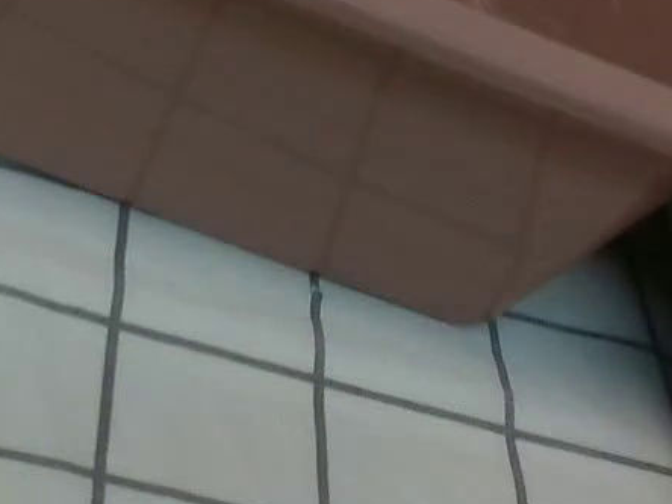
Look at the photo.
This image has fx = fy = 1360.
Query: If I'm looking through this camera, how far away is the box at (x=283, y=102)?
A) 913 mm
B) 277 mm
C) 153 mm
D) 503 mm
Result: B
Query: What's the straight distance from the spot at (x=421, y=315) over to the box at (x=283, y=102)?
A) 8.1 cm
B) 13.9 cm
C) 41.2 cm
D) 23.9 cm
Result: A
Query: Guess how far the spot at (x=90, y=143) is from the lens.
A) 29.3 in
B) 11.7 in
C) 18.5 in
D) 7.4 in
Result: B
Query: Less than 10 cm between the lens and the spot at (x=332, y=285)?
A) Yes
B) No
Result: B
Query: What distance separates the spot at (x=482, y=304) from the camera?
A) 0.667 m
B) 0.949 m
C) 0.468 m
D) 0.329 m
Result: D
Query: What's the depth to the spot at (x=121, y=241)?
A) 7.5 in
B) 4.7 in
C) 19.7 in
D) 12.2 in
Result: D
